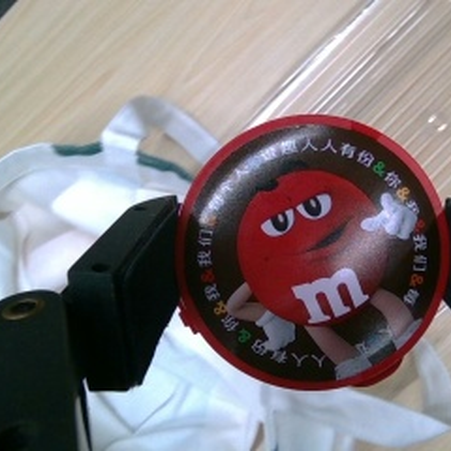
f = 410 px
Q: Is the red round tin @ column 312, row 247 narrow enough to fit between the fingers when they open to 10 cm?
A: yes
Q: Does the white tote bag @ column 19, row 220 appear to the left or to the right of the red round tin @ column 312, row 247 in the frame?
A: left
Q: What depth direction, closer to the camera or farther from it, takes the red round tin @ column 312, row 247 to the white tote bag @ column 19, row 220?
A: farther
